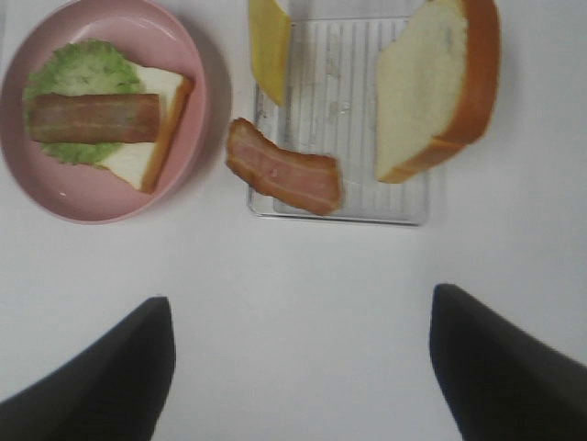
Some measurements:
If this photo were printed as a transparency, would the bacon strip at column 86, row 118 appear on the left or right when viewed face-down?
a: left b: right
b
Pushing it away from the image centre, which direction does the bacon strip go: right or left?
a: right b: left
b
